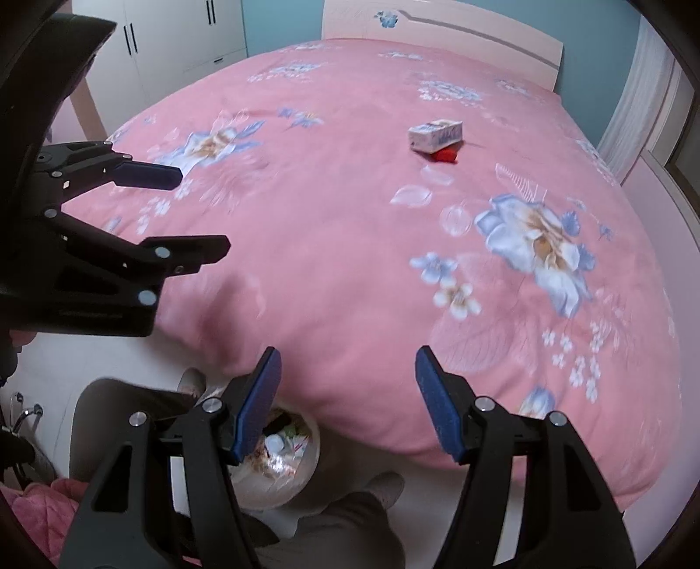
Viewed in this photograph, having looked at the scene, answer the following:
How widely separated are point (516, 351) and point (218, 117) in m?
0.723

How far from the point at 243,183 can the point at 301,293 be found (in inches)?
8.65

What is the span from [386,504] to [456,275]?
616mm

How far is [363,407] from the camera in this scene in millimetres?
204

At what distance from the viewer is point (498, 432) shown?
0.203 ft

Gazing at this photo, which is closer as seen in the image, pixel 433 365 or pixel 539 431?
pixel 539 431

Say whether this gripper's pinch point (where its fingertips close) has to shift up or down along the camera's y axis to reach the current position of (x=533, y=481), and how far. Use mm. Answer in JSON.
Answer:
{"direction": "down", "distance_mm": 25}

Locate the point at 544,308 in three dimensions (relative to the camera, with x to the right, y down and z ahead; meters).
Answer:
(0.226, 0.025, 0.247)

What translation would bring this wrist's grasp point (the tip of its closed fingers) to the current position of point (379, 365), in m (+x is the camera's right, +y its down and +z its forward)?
(0.025, 0.025, 0.076)

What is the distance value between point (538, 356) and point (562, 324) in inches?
2.87

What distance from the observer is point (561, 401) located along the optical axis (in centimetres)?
18.4

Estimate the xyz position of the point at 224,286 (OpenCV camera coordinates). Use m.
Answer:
(-0.114, 0.000, 0.234)

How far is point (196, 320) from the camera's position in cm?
23.8

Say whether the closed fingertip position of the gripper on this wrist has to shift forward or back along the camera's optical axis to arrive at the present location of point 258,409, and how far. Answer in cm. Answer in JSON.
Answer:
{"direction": "back", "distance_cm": 4.0}

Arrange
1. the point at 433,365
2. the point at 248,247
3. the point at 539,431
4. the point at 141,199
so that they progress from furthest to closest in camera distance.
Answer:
the point at 141,199
the point at 248,247
the point at 433,365
the point at 539,431

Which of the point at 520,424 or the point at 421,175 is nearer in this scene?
the point at 520,424

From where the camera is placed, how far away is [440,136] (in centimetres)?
37.5

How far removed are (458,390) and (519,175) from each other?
46.2 centimetres

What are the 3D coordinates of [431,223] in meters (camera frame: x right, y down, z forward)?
(0.101, -0.076, 0.304)

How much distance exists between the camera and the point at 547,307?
248 mm

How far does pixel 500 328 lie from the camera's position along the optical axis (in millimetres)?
223

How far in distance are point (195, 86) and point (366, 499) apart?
151.5 cm

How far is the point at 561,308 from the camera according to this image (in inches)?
9.78

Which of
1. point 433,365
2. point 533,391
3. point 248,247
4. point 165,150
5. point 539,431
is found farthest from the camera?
point 165,150

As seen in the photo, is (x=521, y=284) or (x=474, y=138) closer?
(x=521, y=284)

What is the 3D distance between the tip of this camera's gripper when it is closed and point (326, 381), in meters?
0.091

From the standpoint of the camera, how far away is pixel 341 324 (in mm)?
220
